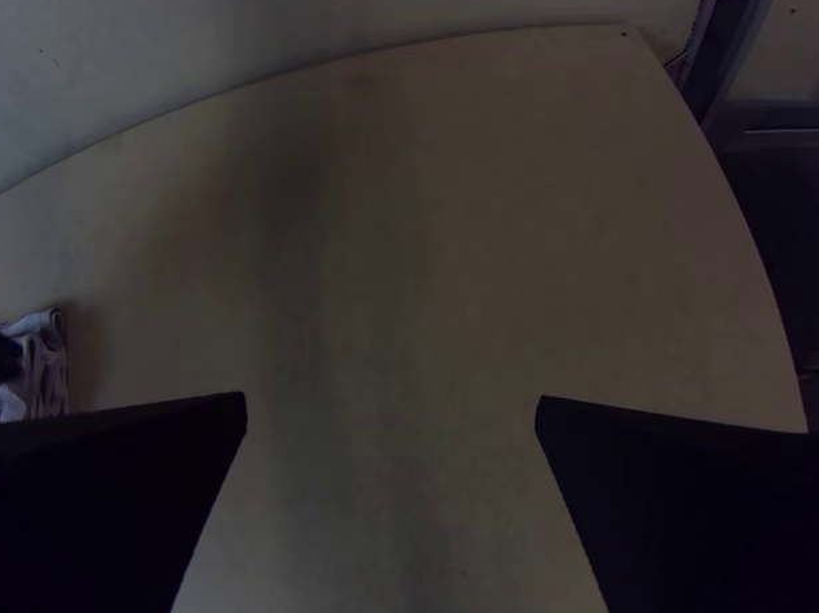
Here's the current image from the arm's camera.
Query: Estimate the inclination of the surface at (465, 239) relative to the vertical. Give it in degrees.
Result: approximately 90 degrees
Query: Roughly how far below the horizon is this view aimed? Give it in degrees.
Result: approximately 71 degrees
